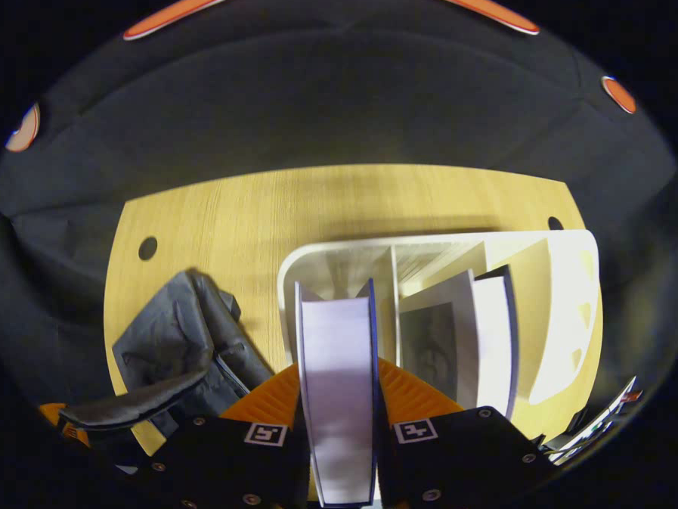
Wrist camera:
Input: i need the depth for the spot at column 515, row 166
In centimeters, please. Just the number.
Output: 35.3
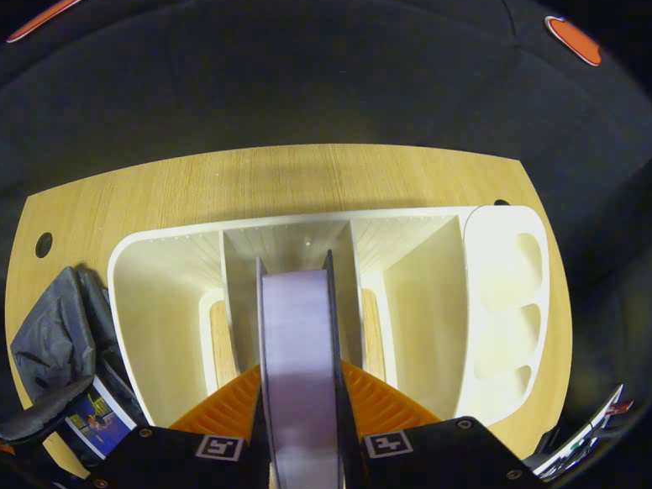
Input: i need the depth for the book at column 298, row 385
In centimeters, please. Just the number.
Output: 10.7
